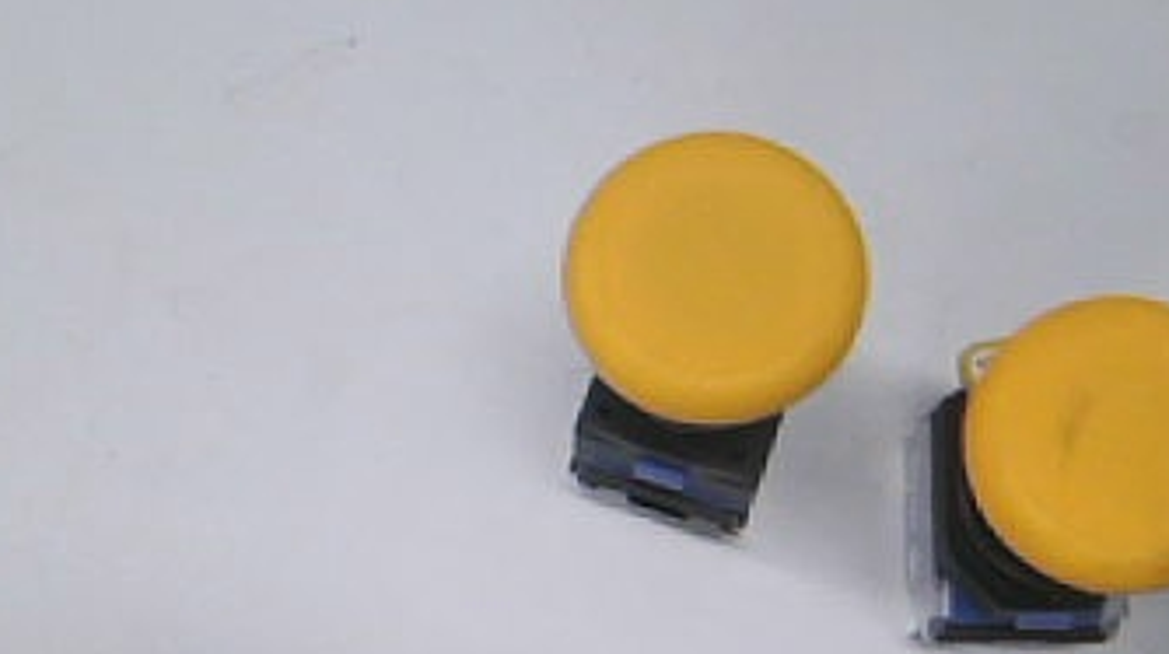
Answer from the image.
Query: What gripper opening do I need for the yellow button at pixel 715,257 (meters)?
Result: 0.037 m
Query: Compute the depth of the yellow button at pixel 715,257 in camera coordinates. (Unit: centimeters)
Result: 21.5 cm
